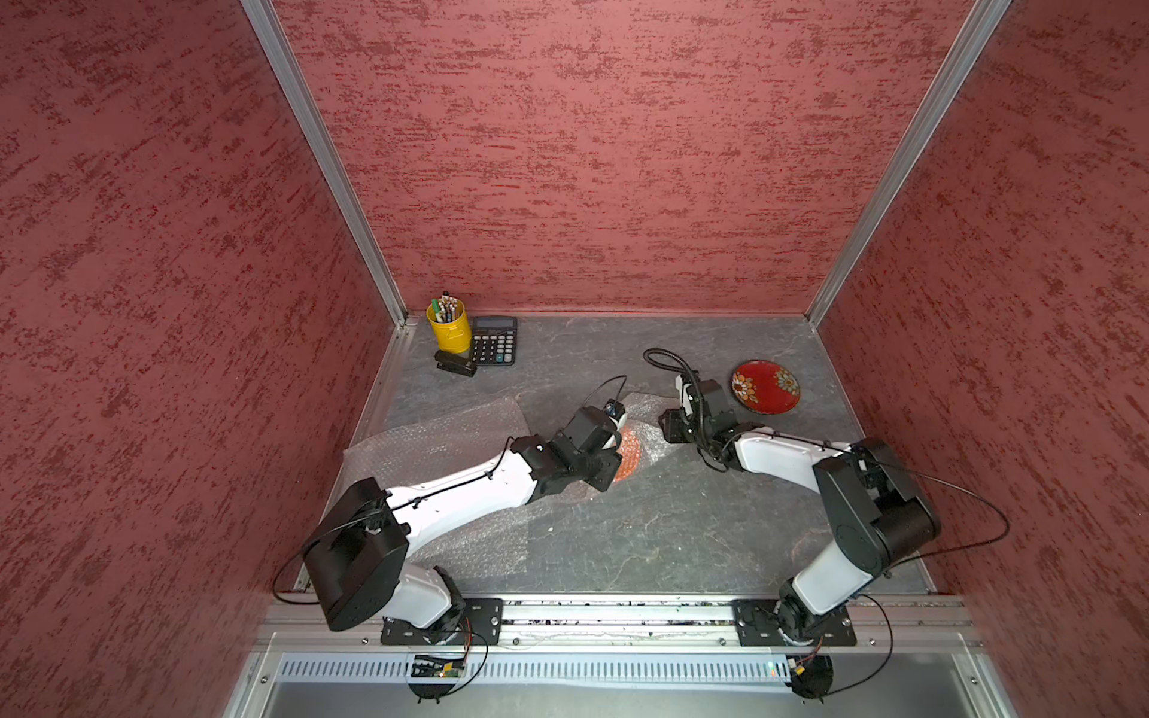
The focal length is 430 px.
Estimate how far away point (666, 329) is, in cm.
121.4
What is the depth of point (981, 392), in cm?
74.3
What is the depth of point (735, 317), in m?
1.251
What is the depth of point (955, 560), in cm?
79.7
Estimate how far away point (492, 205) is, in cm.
99.9
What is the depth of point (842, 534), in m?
0.500
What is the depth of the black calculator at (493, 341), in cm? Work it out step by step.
Physical size ≈ 12.8 cm
Opposite edges: (469, 341), (517, 341)
Apparent size = 517 − 469 = 48 px
Depth = focal length × physical size / apparent size = 430 × 12.8 / 48 = 114.7 cm
